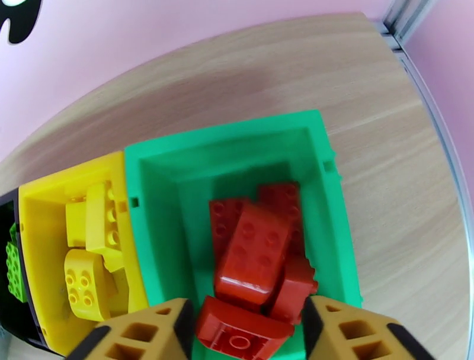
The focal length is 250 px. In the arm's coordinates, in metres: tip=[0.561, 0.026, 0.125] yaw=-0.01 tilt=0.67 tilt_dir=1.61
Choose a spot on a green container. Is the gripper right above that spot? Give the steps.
Green container: at (178, 172)
Spot straight below the gripper: (251, 286)
Gap right in the image ≈ -0.054 m
Gap up in the image ≈ 0.075 m
Image right, in the arm's axes = (cos(yaw), sin(yaw)) = (cos(-0.01), sin(-0.01)) = (1.000, -0.010)
Image up, in the arm's axes = (-sin(yaw), cos(yaw)) = (0.010, 1.000)
Move = gap right · image right + gap up · image up = -0.054 · (1.000, -0.010) + 0.075 · (0.010, 1.000) = (-0.053, 0.076) m
Target = tip + move = (0.561, 0.026) + (-0.053, 0.076) = (0.508, 0.102) m
Length of the move = √((-0.053)² + 0.076²) = 0.093 m
Lined up (within 0.02 m)? 0.093 ≥ 0.02, so no
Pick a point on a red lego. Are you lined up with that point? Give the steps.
Red lego: at (250, 265)
Spot straight below the gripper: (251, 286)
Gap right in the image ≈ -0.001 m
Gap up in the image ≈ 0.012 m
Image right, in the arm's axes = (cos(yaw), sin(yaw)) = (cos(-0.01), sin(-0.01)) = (1.000, -0.010)
Image up, in the arm's axes = (-sin(yaw), cos(yaw)) = (0.010, 1.000)
Move = gap right · image right + gap up · image up = -0.001 · (1.000, -0.010) + 0.012 · (0.010, 1.000) = (-0.001, 0.012) m
Target = tip + move = (0.561, 0.026) + (-0.001, 0.012) = (0.560, 0.038) m
Length of the move = √((-0.001)² + 0.012²) = 0.012 m
Lined up (within 0.02 m)? 0.012 < 0.02, so yes
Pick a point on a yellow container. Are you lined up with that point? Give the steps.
Yellow container: at (43, 198)
Spot straight below the gripper: (251, 286)
Gap right in the image ≈ -0.174 m
Gap up in the image ≈ 0.051 m
Image right, in the arm's axes = (cos(yaw), sin(yaw)) = (cos(-0.01), sin(-0.01)) = (1.000, -0.010)
Image up, in the arm's axes = (-sin(yaw), cos(yaw)) = (0.010, 1.000)
Move = gap right · image right + gap up · image up = -0.174 · (1.000, -0.010) + 0.051 · (0.010, 1.000) = (-0.173, 0.053) m
Target = tip + move = (0.561, 0.026) + (-0.173, 0.053) = (0.388, 0.079) m
Length of the move = √((-0.173)² + 0.053²) = 0.181 m
Lined up (within 0.02 m)? 0.181 ≥ 0.02, so no
